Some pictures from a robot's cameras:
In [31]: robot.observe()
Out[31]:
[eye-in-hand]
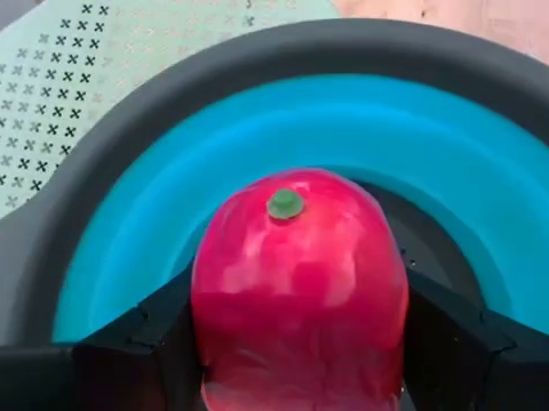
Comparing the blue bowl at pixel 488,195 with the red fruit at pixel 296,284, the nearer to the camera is the red fruit.
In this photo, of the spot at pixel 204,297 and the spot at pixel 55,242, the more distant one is the spot at pixel 55,242.
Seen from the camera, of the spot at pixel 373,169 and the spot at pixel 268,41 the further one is the spot at pixel 373,169.
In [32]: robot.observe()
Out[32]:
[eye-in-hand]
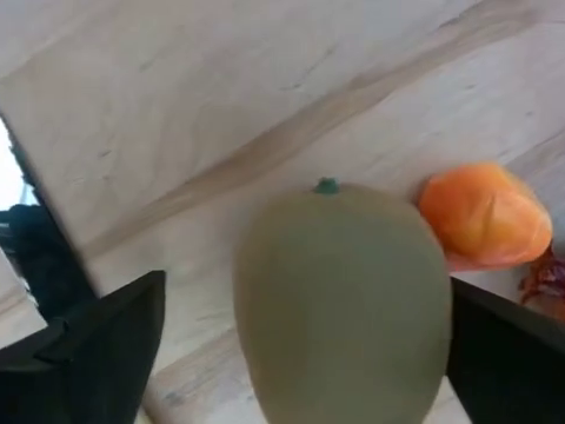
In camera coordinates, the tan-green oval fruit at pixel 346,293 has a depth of 7.9 centimeters.
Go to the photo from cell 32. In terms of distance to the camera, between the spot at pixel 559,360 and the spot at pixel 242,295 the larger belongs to the spot at pixel 242,295.
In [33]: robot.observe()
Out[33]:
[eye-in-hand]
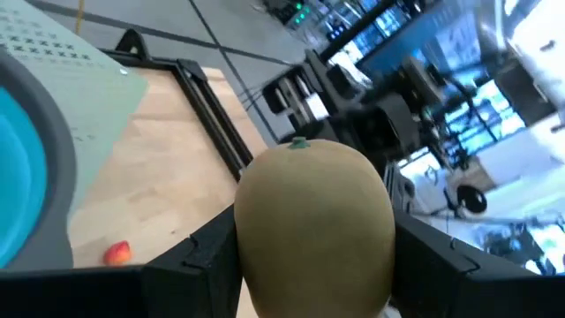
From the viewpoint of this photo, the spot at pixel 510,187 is 428.7 centimeters away.
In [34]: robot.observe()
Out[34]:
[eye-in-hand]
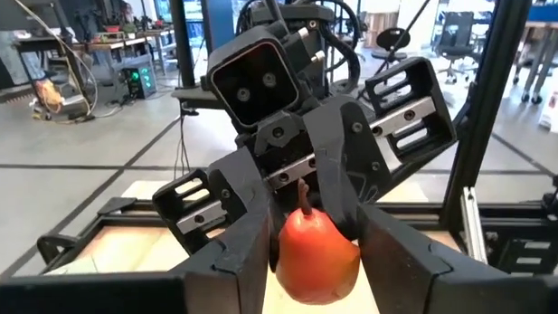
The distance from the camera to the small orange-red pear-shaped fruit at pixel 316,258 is 9.3 centimeters.
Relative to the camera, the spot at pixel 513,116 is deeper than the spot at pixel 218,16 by 279.9 centimeters.
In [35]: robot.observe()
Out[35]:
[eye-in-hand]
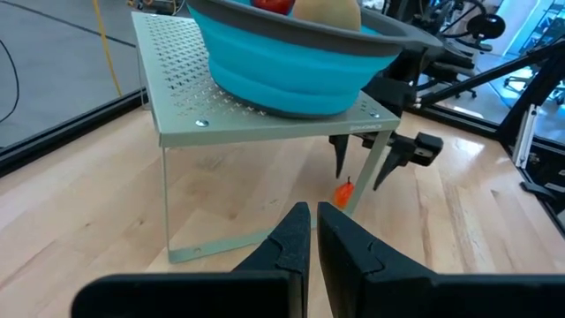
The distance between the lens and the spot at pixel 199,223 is 32.2 centimeters.
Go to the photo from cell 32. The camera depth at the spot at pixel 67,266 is 10.3 centimeters.
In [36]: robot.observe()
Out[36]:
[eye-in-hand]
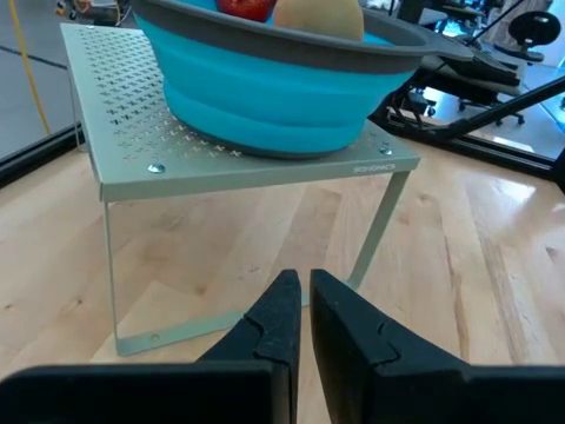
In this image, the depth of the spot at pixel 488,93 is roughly 102.2 centimeters.
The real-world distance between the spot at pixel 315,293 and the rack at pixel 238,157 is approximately 15.9 centimeters.
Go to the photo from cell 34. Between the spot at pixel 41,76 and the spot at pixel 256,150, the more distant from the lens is the spot at pixel 41,76.
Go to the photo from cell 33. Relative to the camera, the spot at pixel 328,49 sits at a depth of 111.5 centimeters.
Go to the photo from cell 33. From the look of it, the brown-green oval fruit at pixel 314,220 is 7.1 centimeters from the camera.
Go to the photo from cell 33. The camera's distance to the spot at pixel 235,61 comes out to 289.3 centimeters.
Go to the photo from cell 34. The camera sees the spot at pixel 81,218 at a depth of 210.5 centimeters.
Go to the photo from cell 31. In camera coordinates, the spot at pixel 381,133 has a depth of 14.1 centimeters.
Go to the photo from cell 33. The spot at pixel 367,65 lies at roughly 88.9 centimeters from the camera.
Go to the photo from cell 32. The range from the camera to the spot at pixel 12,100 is 9.2 centimeters.
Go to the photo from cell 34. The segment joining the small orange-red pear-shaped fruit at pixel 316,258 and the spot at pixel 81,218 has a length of 250.0 centimeters.
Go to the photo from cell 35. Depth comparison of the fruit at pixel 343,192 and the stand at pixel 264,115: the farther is the fruit.
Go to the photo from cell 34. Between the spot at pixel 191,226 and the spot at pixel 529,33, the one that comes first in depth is the spot at pixel 191,226.
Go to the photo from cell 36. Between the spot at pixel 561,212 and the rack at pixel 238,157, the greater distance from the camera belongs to the spot at pixel 561,212.
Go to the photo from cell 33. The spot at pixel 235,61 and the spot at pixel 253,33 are 97.8 centimeters apart.
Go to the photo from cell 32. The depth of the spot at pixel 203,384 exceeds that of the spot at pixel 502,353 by 4.6 centimeters.
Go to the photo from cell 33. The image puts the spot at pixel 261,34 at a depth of 383.7 centimeters.
